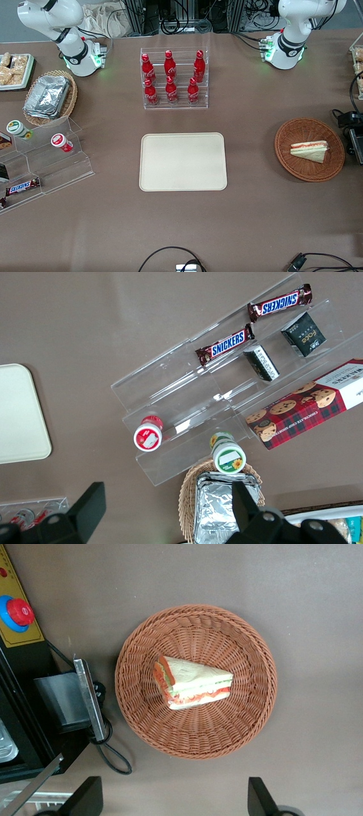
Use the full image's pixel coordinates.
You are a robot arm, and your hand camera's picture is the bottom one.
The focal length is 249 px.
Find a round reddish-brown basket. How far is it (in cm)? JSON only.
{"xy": [143, 717], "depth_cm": 50.2}
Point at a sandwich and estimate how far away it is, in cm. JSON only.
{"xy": [194, 683], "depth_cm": 38.9}
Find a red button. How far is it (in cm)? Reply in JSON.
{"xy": [13, 611], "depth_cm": 38.4}
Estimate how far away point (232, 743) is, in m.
0.496
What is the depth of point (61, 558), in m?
0.432
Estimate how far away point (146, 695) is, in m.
0.506
